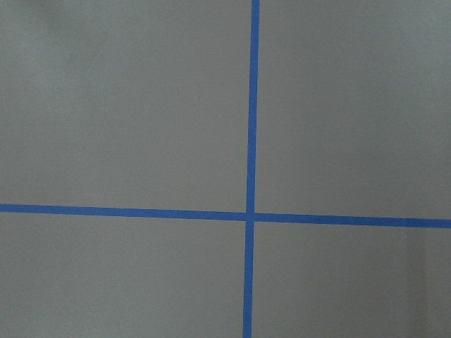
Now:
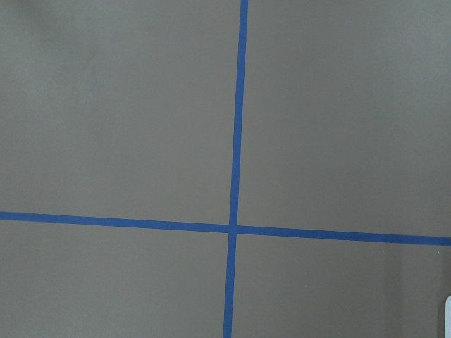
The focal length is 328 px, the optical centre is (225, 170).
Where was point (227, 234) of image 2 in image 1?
[244, 222]
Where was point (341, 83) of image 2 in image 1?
[358, 65]
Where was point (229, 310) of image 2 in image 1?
[248, 299]
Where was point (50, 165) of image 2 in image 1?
[61, 155]
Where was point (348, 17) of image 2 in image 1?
out of view
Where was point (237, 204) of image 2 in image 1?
[253, 191]
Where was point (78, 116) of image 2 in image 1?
[88, 105]
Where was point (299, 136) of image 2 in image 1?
[316, 121]
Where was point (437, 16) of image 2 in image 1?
out of view
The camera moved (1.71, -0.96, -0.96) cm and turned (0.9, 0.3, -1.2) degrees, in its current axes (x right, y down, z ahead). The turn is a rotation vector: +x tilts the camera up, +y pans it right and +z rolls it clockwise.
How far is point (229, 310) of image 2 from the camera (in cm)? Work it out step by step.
In image 1: (248, 299)
Lens distortion: small
Corrected for the turn = (248, 299) rotated by (-0.9, -0.3, 1.2) degrees = (244, 305)
Parallax in x = 244 - 229 = 15 px
Pixels from centre = 244 - 225 = 19 px
Depth = (focal length * move right - pixels from centre * move ahead) / parallax = (328 * 1.71 - 19 * (-0.96)) / 15 = (560.88 - (-18.24)) / 15 = 579.12 / 15 = 38.6 cm
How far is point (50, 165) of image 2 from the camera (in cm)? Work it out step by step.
In image 1: (61, 155)
Lens distortion: small
Corrected for the turn = (61, 155) rotated by (-0.9, -0.3, 1.2) degrees = (59, 157)
Parallax in x = 59 - 50 = 9 px, too small to triangulate
Depth by eye ~ 41.7 cm
